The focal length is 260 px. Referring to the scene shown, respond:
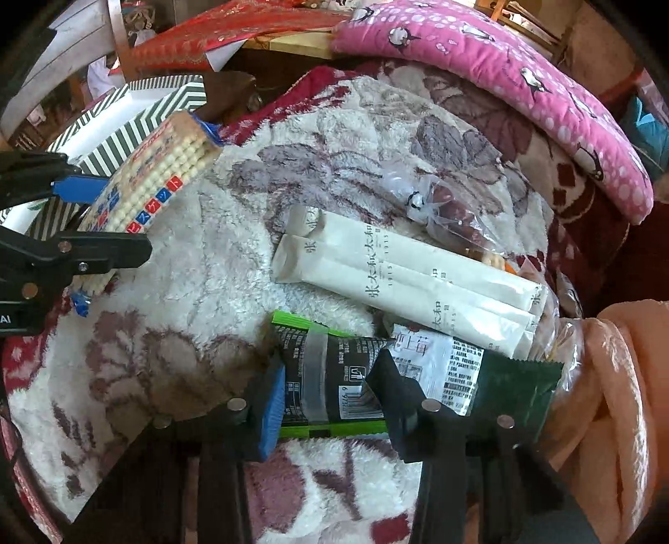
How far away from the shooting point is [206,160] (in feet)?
0.307

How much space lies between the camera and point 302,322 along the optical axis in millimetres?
125

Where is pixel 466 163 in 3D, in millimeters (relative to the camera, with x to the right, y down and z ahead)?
(147, -134, 226)

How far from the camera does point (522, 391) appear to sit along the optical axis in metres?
0.100

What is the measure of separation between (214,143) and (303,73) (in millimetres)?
499

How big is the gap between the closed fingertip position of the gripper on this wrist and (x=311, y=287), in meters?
0.042

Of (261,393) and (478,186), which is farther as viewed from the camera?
(478,186)

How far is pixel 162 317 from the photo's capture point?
0.128m

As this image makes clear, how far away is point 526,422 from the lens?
9.5cm

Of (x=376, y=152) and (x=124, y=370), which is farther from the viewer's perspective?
(x=376, y=152)

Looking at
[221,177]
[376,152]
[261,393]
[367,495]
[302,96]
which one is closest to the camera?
[261,393]

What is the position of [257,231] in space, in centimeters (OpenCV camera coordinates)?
(-4.5, -3.5, 15.2)

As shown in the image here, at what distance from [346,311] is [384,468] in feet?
0.308

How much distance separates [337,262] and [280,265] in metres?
0.037

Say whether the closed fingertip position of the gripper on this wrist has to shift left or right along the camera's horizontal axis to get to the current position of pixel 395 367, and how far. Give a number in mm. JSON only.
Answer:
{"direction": "right", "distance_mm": 25}

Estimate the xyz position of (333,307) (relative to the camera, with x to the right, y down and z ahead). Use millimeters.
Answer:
(2, 11, 142)

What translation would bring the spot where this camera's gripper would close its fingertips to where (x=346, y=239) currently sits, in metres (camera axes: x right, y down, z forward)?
(0.007, -0.061, 0.001)

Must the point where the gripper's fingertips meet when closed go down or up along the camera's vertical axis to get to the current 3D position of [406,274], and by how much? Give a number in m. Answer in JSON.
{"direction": "up", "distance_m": 0.043}

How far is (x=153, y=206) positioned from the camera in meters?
0.092

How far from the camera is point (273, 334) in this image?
13.3cm

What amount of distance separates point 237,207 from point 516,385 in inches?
7.78

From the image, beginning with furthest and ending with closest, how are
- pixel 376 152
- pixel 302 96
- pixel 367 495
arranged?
1. pixel 302 96
2. pixel 376 152
3. pixel 367 495

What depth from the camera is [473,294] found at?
11.5cm

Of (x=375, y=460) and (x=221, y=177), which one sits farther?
(x=221, y=177)

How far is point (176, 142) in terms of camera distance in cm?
8.5

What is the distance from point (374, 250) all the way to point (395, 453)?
112mm

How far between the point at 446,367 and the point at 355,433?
5.6 cm
